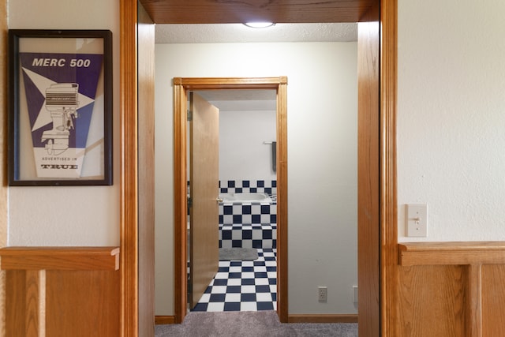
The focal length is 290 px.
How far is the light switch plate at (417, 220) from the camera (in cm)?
102.7
